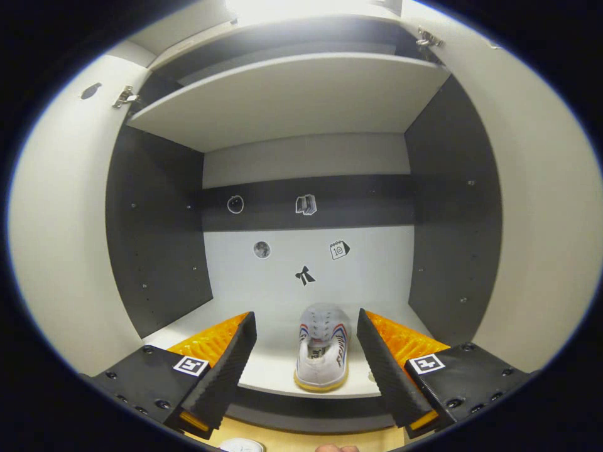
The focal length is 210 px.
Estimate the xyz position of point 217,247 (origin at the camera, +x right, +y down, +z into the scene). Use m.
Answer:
(-0.201, 0.056, 0.445)

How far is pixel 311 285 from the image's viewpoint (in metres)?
0.420

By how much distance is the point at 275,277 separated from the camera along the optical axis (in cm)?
43.2

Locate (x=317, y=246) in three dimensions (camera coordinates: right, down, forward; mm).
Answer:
(33, 48, 414)

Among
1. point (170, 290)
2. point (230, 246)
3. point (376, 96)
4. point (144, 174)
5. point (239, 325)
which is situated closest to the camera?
point (239, 325)

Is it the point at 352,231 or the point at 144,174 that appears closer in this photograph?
the point at 144,174

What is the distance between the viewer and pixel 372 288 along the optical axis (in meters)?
0.398

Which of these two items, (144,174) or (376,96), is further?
(144,174)

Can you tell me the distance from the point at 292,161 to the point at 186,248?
0.315 metres

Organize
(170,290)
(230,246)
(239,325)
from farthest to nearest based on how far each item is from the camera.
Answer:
(230,246)
(170,290)
(239,325)

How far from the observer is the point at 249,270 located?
1.440ft

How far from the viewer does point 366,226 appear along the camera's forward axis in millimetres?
395

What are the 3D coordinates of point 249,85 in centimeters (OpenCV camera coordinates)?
(-6.8, -20.6, 19.0)

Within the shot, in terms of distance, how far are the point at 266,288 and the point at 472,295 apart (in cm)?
40.3

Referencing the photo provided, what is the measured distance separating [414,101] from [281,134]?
26.6 cm

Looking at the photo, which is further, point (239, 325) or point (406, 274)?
point (406, 274)

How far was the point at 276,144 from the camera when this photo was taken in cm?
40.5

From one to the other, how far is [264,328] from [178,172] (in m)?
0.402

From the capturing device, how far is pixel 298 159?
406mm

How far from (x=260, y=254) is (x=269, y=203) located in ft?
0.424

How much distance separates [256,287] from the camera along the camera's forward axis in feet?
1.442

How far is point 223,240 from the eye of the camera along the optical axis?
0.441 meters

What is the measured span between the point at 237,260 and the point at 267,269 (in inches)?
2.93
